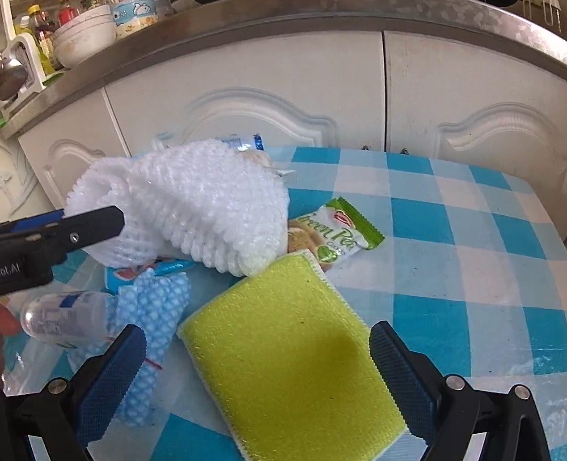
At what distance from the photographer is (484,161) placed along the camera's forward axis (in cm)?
29.6

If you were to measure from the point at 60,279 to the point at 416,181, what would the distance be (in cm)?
39.1

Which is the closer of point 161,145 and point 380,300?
point 380,300

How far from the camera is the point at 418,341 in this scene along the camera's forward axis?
5.64 inches

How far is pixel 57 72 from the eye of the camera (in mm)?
332

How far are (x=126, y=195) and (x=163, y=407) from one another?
13.0cm

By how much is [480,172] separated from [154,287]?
0.369m

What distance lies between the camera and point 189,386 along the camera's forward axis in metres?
0.135

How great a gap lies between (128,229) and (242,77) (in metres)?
0.249

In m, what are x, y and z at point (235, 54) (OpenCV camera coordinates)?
(-0.054, -0.218, 0.286)

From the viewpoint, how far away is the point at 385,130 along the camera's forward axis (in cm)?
31.9

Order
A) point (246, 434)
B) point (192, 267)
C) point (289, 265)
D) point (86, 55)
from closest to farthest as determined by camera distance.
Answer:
1. point (246, 434)
2. point (289, 265)
3. point (192, 267)
4. point (86, 55)

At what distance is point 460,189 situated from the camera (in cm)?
25.4

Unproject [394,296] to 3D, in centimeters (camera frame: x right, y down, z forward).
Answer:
(7.5, 4.3, 17.0)

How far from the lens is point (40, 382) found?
0.126 m

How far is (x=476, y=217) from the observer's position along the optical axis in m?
0.220

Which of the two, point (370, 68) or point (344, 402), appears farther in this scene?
point (370, 68)

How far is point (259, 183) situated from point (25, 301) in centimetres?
28.0

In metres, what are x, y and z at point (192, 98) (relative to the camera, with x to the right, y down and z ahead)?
(-0.121, -0.185, 0.336)

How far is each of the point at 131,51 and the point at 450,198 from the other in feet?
1.386

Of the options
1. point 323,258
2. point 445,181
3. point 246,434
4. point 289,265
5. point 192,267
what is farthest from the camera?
point 445,181

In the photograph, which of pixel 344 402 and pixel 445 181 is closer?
pixel 344 402

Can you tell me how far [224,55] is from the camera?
28.8 cm
